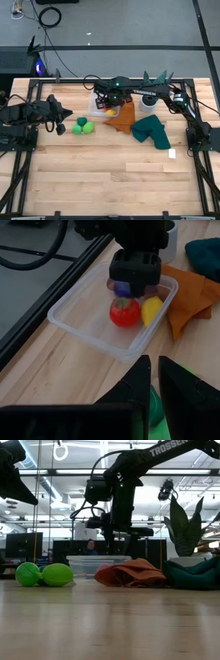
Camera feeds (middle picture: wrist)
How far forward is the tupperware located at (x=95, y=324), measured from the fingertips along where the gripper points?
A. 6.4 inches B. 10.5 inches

B. 10.5 inches

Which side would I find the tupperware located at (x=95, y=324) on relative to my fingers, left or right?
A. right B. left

B. left

